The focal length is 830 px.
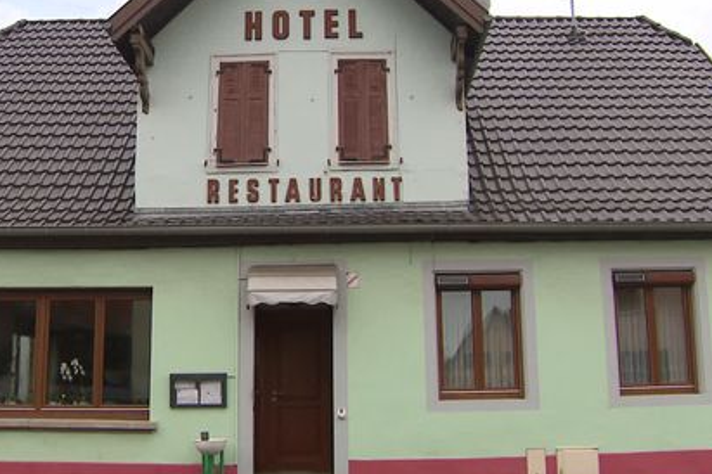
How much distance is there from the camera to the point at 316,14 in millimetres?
11041

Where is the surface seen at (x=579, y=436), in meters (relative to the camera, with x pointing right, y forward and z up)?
(2.74, 10.23, -2.45)

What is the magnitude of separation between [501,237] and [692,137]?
3.63 meters

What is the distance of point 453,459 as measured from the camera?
10057 mm

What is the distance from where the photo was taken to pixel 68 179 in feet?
36.4

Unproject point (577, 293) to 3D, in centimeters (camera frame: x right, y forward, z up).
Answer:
(280, 1051, -71)

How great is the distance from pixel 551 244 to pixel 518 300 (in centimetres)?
82

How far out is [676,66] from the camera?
13.4m

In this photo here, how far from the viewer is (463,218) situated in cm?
1034

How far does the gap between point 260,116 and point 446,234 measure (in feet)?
9.40

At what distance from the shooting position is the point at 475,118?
12176 mm

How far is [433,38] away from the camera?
10.9 m

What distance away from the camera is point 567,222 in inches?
405

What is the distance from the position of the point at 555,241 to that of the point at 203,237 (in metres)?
4.43

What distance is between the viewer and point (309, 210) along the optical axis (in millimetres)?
10581

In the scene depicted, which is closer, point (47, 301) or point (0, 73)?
point (47, 301)

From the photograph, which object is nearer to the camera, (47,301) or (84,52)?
(47,301)

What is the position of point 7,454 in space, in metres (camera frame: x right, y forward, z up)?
(-4.26, 10.09, -2.66)

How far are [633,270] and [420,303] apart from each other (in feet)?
9.20

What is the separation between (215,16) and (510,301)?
5412 mm
